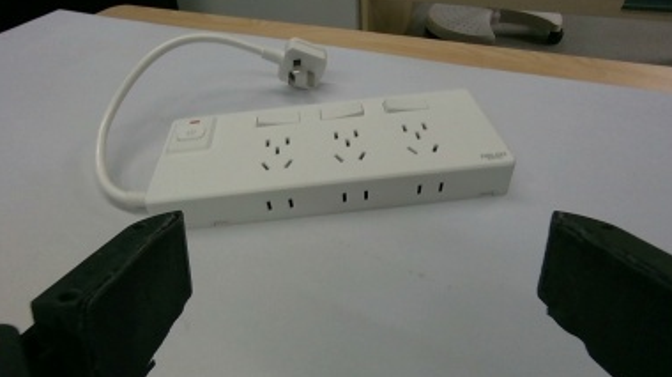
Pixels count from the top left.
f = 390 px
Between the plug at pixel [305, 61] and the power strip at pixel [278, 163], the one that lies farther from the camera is the plug.
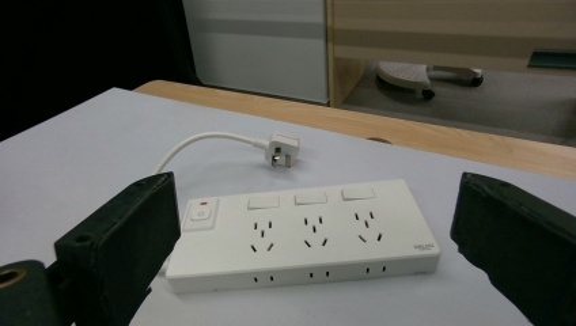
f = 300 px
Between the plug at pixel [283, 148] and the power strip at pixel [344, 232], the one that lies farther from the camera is the plug.
